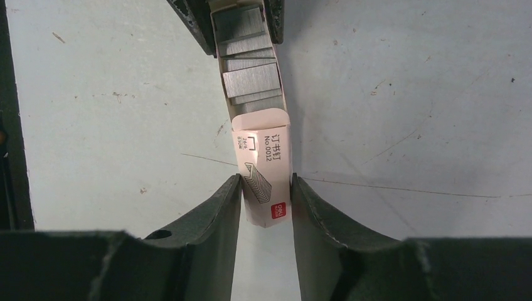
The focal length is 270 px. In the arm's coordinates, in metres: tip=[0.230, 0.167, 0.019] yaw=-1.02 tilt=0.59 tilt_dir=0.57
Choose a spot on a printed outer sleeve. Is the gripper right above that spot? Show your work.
Printed outer sleeve: at (264, 157)
Where the gripper would land: (265, 181)
Error right in the picture ~ 0.000 m
Error up in the picture ~ 0.019 m
Picture right, in the arm's axes = (cos(yaw), sin(yaw)) = (cos(-1.02), sin(-1.02)) = (0.523, -0.852)
Picture up, in the arm's axes = (-sin(yaw), cos(yaw)) = (0.852, 0.523)
Move = error right * picture right + error up * picture up = 0.000 * (0.523, -0.852) + 0.019 * (0.852, 0.523) = (0.016, 0.010) m
Target = tip + move = (0.230, 0.167) + (0.016, 0.010) = (0.246, 0.177) m
Distance to move = sqrt(0.016**2 + 0.010**2) = 0.019 m
Lined up (within 0.02 m)? 0.019 < 0.02, so yes
